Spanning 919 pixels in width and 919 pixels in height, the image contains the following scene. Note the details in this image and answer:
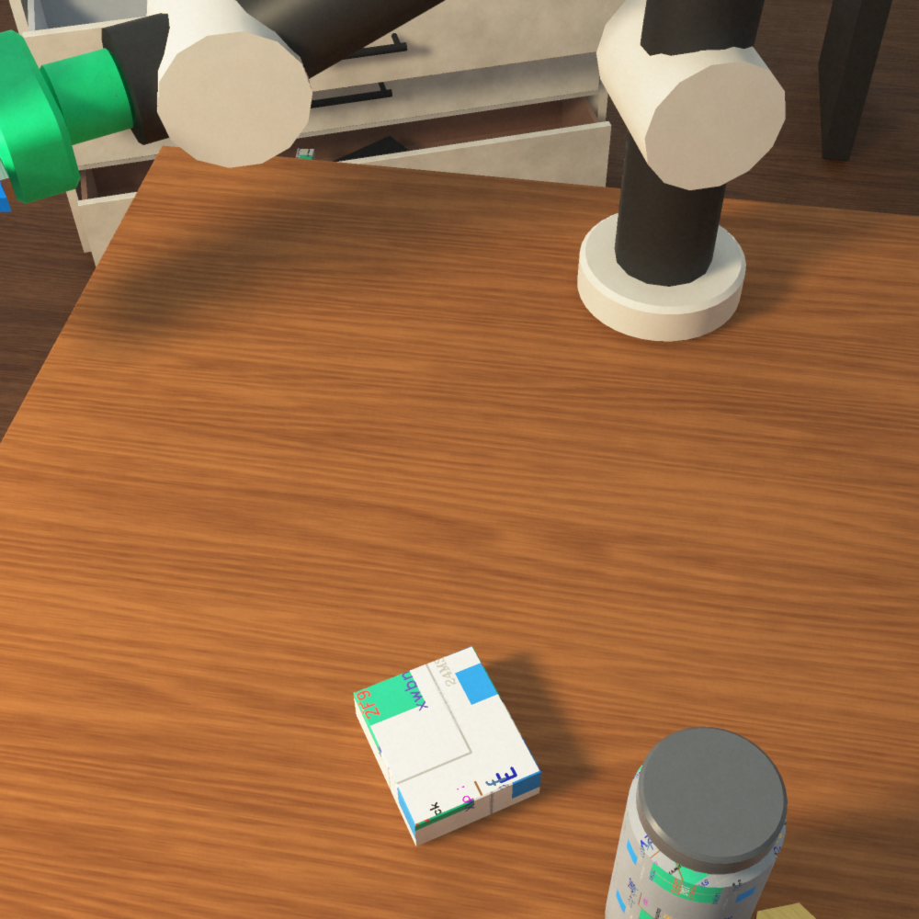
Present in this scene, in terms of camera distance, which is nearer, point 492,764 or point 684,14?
point 492,764

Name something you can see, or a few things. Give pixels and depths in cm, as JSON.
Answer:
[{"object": "jar", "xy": [698, 829], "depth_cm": 52.8}]

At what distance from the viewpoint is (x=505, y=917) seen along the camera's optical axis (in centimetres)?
65.8

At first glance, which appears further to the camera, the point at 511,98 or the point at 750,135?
the point at 511,98

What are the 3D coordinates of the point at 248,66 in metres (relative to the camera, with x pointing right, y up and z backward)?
(-0.129, 0.240, -0.766)

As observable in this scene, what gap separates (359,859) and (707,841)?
0.228 meters

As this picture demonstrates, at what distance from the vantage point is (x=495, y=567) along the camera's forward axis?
80.7 centimetres

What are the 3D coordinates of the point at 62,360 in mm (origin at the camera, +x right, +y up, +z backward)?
(-296, 74, -935)

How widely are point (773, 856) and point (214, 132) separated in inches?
21.27

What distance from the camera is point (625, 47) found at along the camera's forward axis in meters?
0.832

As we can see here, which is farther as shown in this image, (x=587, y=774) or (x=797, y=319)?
(x=797, y=319)

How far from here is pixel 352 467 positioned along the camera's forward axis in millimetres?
864

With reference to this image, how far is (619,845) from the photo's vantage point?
0.587 m

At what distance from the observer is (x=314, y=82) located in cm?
167.1

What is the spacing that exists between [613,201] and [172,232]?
36.8cm

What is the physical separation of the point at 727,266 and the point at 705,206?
0.254 feet

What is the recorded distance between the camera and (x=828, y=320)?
958mm

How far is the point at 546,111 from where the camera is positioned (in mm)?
2118
